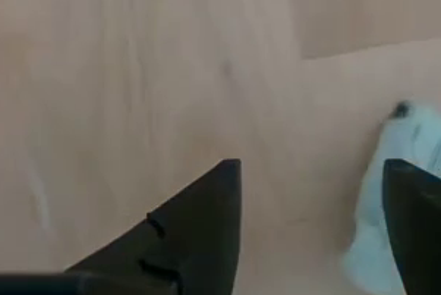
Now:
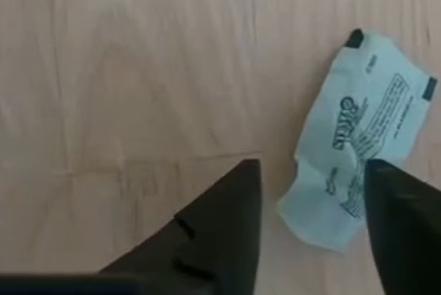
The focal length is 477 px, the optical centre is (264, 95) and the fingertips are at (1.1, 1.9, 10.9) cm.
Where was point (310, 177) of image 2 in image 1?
[368, 233]
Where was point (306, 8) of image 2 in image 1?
[354, 88]
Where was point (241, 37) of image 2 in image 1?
[299, 118]
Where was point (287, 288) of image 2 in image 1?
out of view
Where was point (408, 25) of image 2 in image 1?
out of view
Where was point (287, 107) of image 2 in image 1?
[343, 175]
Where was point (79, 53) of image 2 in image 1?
[170, 143]
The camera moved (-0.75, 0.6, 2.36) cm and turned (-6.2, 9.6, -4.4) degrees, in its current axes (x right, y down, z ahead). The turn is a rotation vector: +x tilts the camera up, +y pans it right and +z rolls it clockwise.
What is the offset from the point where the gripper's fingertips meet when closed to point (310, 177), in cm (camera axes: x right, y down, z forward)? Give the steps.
Same point in image 1: (368, 233)
Lens distortion: small
With the camera's turn undone = (368, 233) rotated by (6.2, -9.6, 4.4) degrees = (277, 181)
Parallax in x = 277 − 310 = -33 px
Pixels from centre = 277 − 264 = 13 px
Depth = (focal length × move right − pixels from centre × move ahead) ÷ parallax = (477 × (-0.75) − 13 × 2.36) ÷ (-33) = (-357.75 − 30.68) ÷ (-33) = -388.43 ÷ (-33) = 11.8 cm
Right of the camera = (x − centre x) × depth ÷ focal length = (310 − 264) × 11.8 ÷ 477 = 1.1 cm
Down from the camera = (y − centre y) × depth ÷ focal length = (177 − 95) × 11.8 ÷ 477 = 2.0 cm
Offset = (right, down, depth) − fingertips = (1.1, 2.0, 11.8) − (1.1, 1.9, 10.9) = (0.0, 0.1, 0.9) cm
Would closing now pinch that exact spot? maybe
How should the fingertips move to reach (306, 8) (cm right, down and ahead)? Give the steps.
Same point in image 1: (354, 88)
Lens distortion: small
With the camera's turn undone = (354, 88) rotated by (6.2, -9.6, 4.4) degrees = (276, 40)
Parallax in y = 40 − 8 = 32 px
Pixels from centre = 40 − 95 = -55 px
Depth = (focal length × move down − pixels from centre × move ahead) ÷ parallax = (477 × 0.6 − (-55) × 2.36) ÷ 32 = (286.2 − (-129.8)) ÷ 32 = 416 ÷ 32 = 13.0 cm
Right of the camera = (x − centre x) × depth ÷ focal length = (306 − 264) × 13.0 ÷ 477 = 1.1 cm
Down from the camera = (y − centre y) × depth ÷ focal length = (8 − 95) × 13.0 ÷ 477 = -2.4 cm
Offset = (right, down, depth) − fingertips = (1.1, -2.4, 13.0) − (1.1, 1.9, 10.9) = (0.0, -4.3, 2.1) cm
Would closing now pinch that exact spot? no
